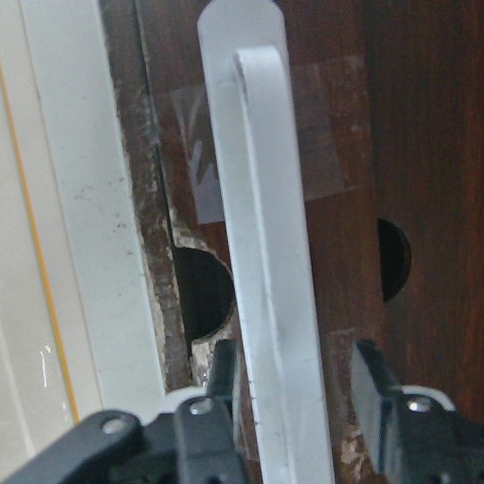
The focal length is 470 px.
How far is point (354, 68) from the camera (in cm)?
18.0
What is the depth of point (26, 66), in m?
0.173
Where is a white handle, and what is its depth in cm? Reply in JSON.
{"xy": [245, 57], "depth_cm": 15.0}
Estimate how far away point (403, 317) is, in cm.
20.8
